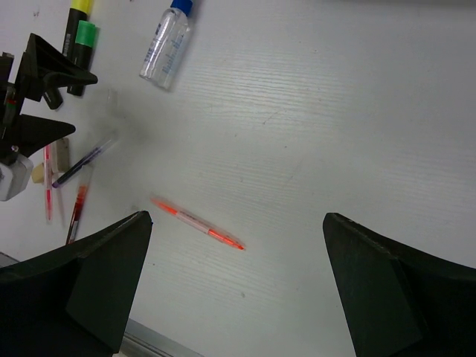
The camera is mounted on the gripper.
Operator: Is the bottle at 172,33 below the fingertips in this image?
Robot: no
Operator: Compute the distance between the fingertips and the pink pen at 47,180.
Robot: 16.4 in
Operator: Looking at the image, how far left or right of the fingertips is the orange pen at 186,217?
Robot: left by 2.4 in
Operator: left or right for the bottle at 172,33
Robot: left
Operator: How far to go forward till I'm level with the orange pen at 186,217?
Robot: 4.5 in
